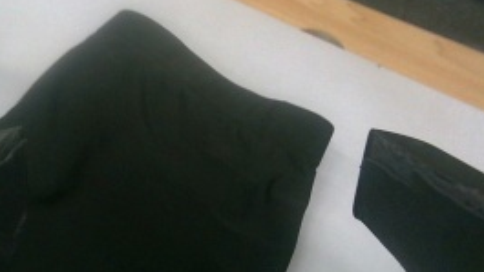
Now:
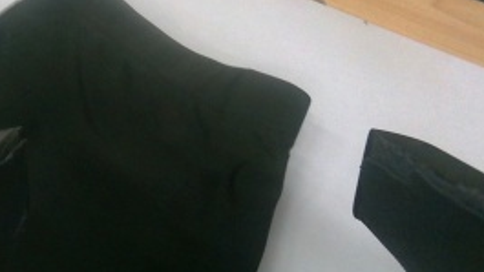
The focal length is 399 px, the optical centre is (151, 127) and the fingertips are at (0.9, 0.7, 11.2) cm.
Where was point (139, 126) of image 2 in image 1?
[192, 144]
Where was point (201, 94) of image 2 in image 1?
[244, 119]
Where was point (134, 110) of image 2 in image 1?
[187, 131]
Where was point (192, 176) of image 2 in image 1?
[235, 186]
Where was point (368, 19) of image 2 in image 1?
[380, 63]
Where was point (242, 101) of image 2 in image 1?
[276, 126]
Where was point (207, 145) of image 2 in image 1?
[247, 161]
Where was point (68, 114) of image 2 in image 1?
[133, 132]
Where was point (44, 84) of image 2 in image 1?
[112, 107]
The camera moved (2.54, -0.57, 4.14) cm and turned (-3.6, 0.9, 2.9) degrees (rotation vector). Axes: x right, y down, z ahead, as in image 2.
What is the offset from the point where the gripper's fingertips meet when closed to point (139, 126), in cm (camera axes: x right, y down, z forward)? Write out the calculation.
In image 1: (192, 144)
Lens distortion: small
With the camera's turn undone = (192, 144) rotated by (3.6, -0.9, -2.9) degrees = (186, 117)
Disparity in x = 186 - 139 = 47 px
Pixels from centre = 186 - 151 = 35 px
Depth = (focal length * move right - pixels from centre * move ahead) / disparity = (399 * 2.54 - 35 * 4.14) / 47 = (1013.46 - 144.9) / 47 = 868.56 / 47 = 18.5 cm
Right of the camera = (x - centre x) * depth / focal length = (139 - 151) * 18.5 / 399 = -0.6 cm
Down from the camera = (y - centre y) * depth / focal length = (126 - 127) * 18.5 / 399 = 0.0 cm
From the fingertips = (right, down, depth) - fingertips = (-0.6, 0.0, 18.5) - (0.9, 0.7, 11.2) = (-1.5, -0.7, 7.3) cm
Between the fingers? no
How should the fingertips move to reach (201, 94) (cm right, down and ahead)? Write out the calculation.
In image 1: (244, 119)
Lens distortion: small
With the camera's turn undone = (244, 119) rotated by (3.6, -0.9, -2.9) degrees = (237, 89)
Disparity in x = 237 - 201 = 36 px
Pixels from centre = 237 - 151 = 86 px
Depth = (focal length * move right - pixels from centre * move ahead) / disparity = (399 * 2.54 - 86 * 4.14) / 36 = (1013.46 - 356.04) / 36 = 657.42 / 36 = 18.3 cm
Right of the camera = (x - centre x) * depth / focal length = (201 - 151) * 18.3 / 399 = 2.3 cm
Down from the camera = (y - centre y) * depth / focal length = (94 - 127) * 18.3 / 399 = -1.5 cm
From the fingertips = (right, down, depth) - fingertips = (2.3, -1.5, 18.3) - (0.9, 0.7, 11.2) = (1.4, -2.2, 7.1) cm
Between the fingers? no
